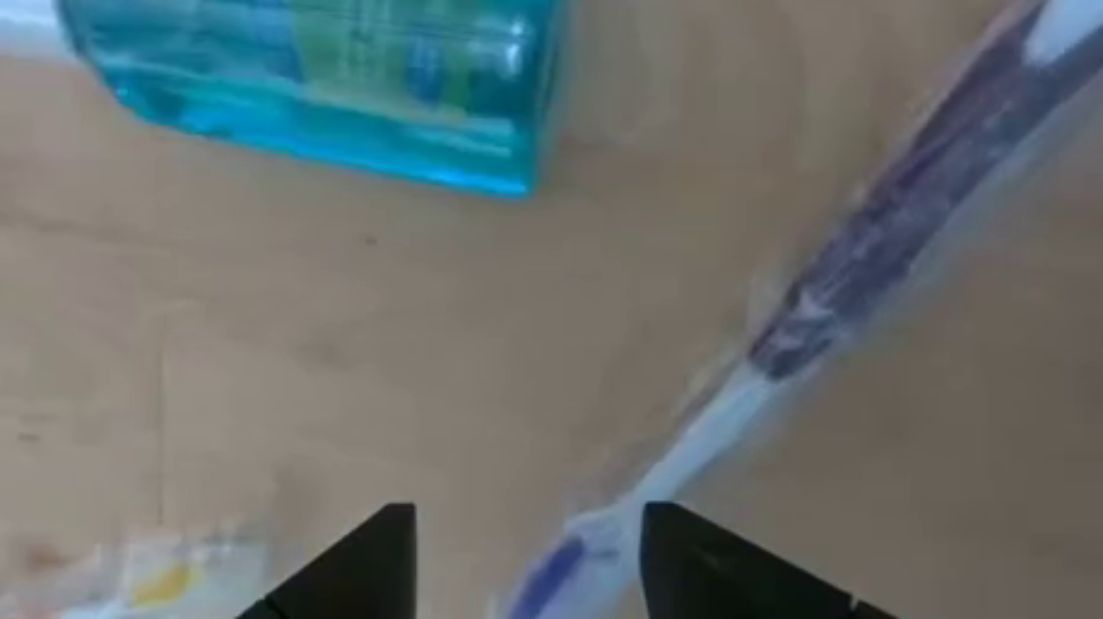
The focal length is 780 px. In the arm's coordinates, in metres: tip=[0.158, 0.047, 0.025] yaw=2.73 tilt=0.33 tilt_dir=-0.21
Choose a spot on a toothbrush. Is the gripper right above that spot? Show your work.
Toothbrush: at (1051, 54)
Where the gripper would land: (573, 427)
Offset right in the picture ≈ 0.057 m
Offset up in the picture ≈ 0.062 m
Picture right, in the arm's axes = (cos(yaw), sin(yaw)) = (cos(2.73), sin(2.73)) = (-0.916, 0.400)
Picture up, in the arm's axes = (-sin(yaw), cos(yaw)) = (-0.400, -0.916)
Move = offset right × picture right + offset up × picture up = 0.057 × (-0.916, 0.400) + 0.062 × (-0.400, -0.916) = (-0.077, -0.034) m
Goal = tip + move = (0.158, 0.047) + (-0.077, -0.034) = (0.081, 0.013) m
Length of the move = √((-0.077)² + (-0.034)²) = 0.084 m
Lined up (within 0.02 m)? 0.084 ≥ 0.02, so no
